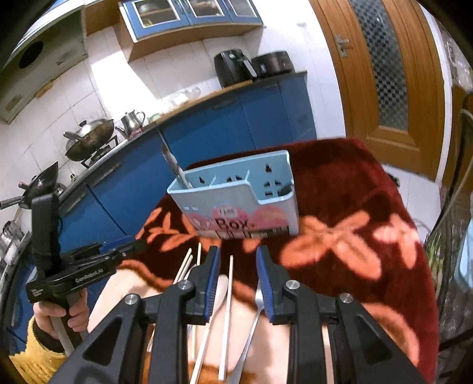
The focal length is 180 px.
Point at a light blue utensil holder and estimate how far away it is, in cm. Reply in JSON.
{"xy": [239, 204], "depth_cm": 24.6}
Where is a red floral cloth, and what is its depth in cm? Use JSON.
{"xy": [369, 206], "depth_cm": 24.3}
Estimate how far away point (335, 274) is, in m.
0.186
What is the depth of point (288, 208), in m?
0.239
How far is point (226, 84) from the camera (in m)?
1.083
